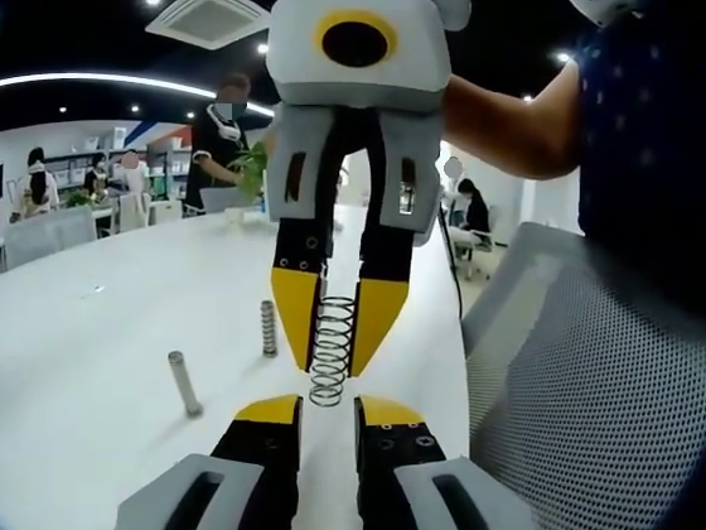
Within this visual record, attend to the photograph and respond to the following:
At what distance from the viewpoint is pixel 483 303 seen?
334 mm

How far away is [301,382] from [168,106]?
536.5 cm

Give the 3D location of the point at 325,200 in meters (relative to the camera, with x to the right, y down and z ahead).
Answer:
(-0.012, -0.029, 0.116)

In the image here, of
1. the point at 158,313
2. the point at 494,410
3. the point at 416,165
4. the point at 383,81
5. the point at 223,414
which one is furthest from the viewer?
the point at 158,313

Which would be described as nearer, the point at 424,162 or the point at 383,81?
the point at 383,81

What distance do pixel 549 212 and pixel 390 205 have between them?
4.33 metres

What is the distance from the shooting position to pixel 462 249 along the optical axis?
3.35 m

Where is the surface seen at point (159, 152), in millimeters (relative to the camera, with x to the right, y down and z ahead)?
(-2621, -1591, 2720)

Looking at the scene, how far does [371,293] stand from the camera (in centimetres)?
10.8

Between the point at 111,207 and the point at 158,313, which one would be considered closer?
the point at 158,313

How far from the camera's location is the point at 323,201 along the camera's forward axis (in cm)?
11.5

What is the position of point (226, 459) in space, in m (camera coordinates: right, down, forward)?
(-0.033, 0.052, 0.051)

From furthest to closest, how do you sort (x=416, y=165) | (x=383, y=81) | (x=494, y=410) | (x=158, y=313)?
(x=158, y=313)
(x=494, y=410)
(x=416, y=165)
(x=383, y=81)

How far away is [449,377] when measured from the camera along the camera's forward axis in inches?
9.29

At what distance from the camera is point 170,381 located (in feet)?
0.60

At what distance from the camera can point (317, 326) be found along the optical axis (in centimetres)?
11.3

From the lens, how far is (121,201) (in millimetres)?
1753

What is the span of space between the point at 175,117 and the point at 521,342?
5432 mm

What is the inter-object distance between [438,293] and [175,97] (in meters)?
5.34

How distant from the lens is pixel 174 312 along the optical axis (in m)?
0.30

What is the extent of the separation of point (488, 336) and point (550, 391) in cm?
15.5

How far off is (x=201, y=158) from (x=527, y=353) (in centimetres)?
147.3
